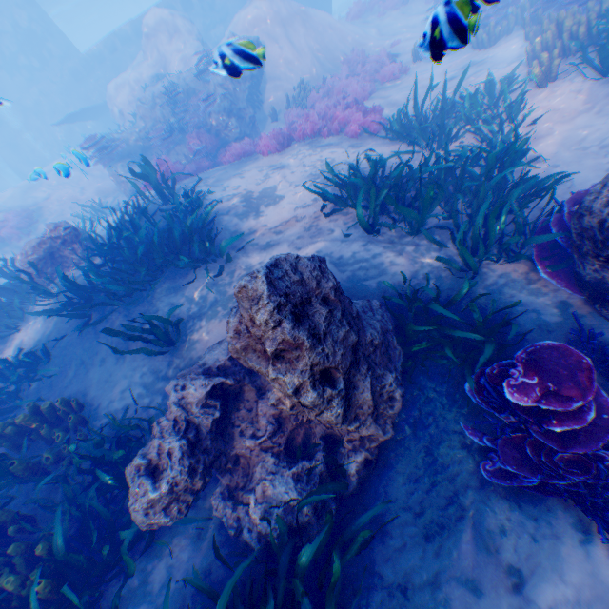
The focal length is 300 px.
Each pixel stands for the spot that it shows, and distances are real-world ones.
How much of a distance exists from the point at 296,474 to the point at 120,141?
16.7 meters

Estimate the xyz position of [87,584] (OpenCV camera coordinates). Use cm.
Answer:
(-246, 317, 344)

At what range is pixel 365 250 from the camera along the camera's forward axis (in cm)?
562

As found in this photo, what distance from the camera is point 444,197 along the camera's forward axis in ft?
20.4

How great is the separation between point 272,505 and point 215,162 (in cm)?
1265

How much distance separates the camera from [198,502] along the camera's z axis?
443 cm

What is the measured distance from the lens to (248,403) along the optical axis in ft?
13.7

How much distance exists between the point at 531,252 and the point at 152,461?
20.3 feet

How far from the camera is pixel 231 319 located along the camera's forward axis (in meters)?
3.22

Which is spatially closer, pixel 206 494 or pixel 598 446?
pixel 598 446

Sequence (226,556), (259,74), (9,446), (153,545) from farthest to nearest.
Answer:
1. (259,74)
2. (9,446)
3. (153,545)
4. (226,556)

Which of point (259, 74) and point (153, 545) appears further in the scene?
point (259, 74)

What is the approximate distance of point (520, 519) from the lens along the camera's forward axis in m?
3.20

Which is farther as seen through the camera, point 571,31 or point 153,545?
point 571,31

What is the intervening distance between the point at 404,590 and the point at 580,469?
2.15 meters

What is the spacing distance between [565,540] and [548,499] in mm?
345

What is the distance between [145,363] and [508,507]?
601 centimetres

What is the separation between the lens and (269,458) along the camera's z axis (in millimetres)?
3877

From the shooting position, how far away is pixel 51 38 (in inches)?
963

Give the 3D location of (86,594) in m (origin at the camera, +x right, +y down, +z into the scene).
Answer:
(-2.42, 3.22, 3.38)

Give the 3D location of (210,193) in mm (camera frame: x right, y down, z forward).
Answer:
(-2456, -2905, 7980)

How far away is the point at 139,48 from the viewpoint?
75.7 feet

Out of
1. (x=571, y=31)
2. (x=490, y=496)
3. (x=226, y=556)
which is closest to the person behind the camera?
(x=490, y=496)
